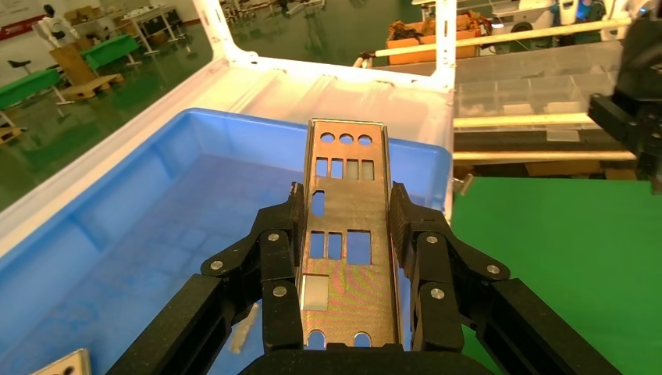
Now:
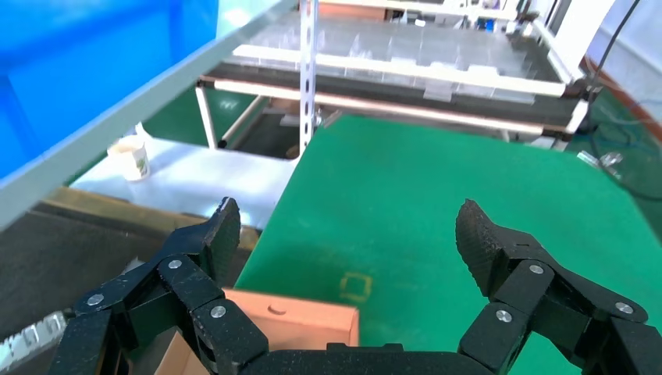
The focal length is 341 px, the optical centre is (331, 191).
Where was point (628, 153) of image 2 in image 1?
out of view
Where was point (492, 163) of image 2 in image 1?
out of view
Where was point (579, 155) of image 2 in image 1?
out of view
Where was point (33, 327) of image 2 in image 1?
out of view
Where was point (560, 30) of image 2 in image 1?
out of view
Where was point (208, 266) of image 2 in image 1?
on the gripper
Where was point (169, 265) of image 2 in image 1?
on the gripper
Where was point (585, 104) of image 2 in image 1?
out of view
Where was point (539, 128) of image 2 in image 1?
out of view
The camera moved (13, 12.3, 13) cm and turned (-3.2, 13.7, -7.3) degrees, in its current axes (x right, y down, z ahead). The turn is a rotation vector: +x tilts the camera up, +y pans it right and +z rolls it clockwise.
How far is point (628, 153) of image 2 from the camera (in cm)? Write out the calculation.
In image 1: out of view, so can't triangulate
Estimated depth ≈ 227.3 cm
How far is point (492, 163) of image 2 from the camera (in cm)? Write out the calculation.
In image 1: out of view, so can't triangulate
Estimated depth ≈ 66.5 cm
